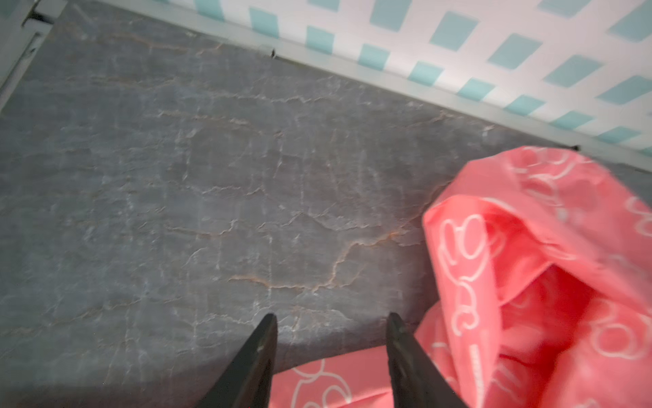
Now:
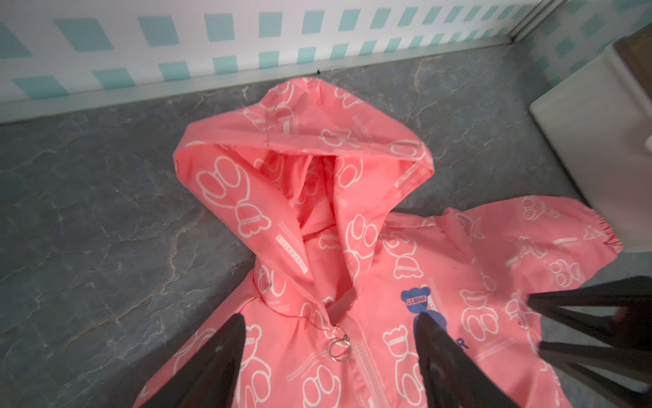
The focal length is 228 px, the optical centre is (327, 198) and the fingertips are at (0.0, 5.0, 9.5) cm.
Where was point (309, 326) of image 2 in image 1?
out of view
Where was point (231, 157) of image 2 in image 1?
[484, 222]
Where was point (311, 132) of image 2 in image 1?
[598, 246]
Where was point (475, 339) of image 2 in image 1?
out of view
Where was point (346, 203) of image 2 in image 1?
[588, 375]
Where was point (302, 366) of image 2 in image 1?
out of view
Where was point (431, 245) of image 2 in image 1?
out of view
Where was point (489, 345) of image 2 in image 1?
out of view
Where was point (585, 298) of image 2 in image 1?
out of view
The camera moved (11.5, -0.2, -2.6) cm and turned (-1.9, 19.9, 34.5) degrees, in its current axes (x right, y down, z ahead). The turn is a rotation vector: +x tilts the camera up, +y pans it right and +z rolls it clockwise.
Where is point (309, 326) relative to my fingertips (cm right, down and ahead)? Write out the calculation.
In image 1: out of view, so can't triangulate
Estimated depth ≈ 22.0 cm
Right of the camera ≈ -1.8 cm
Down from the camera ≈ 11.5 cm
Offset = (right, down, depth) − fingertips = (-1.8, 11.5, 22.0) − (0.0, 5.0, 9.5) = (-1.8, 6.5, 12.5) cm
Would closing now pinch that exact spot? no
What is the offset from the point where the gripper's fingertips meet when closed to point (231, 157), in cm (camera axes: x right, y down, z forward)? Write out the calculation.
In image 1: (484, 222)
Lens distortion: small
With the camera's turn undone = (484, 222) rotated by (1.9, -19.9, -34.5) degrees = (377, 153)
Disparity in x = 377 − 231 = 146 px
Pixels from centre = 377 − 327 = 50 px
Depth = (focal length × move right − pixels from centre × move ahead) / disparity = (228 × 11.5 − 50 × (-2.6)) / 146 = (2622 − (-130)) / 146 = 2752 / 146 = 18.8 cm
Right of the camera ≈ -8.0 cm
Down from the camera ≈ -3.2 cm
Offset = (right, down, depth) − fingertips = (-8.0, -3.2, 18.8) − (0.0, 5.0, 9.5) = (-8.0, -8.2, 9.3) cm
Would closing now pinch that exact spot? no
